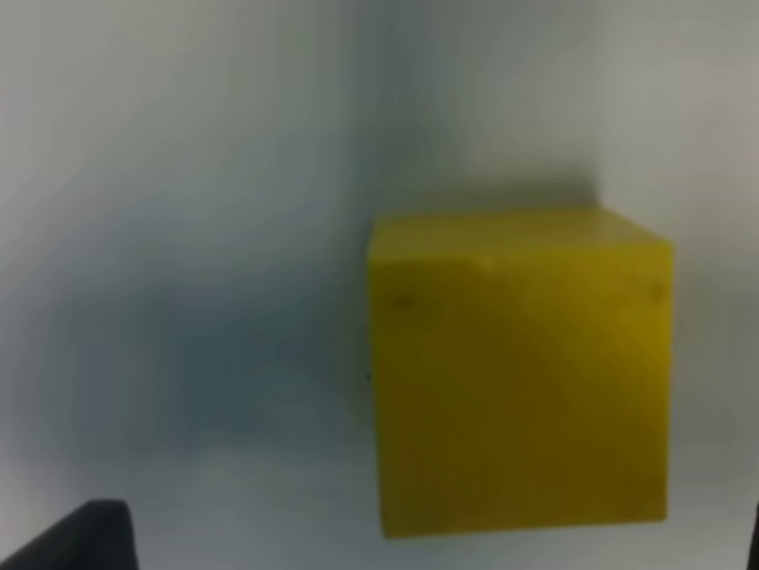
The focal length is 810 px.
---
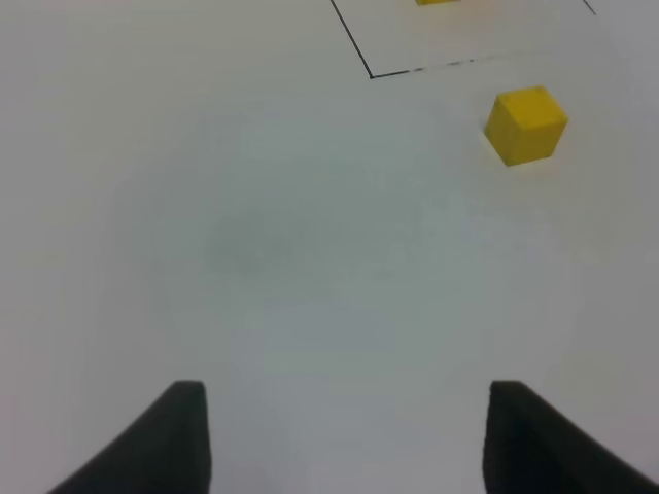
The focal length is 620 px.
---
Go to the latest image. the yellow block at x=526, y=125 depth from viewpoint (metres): 0.450
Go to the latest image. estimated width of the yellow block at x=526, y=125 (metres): 0.060
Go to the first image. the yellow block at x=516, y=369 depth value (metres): 0.112
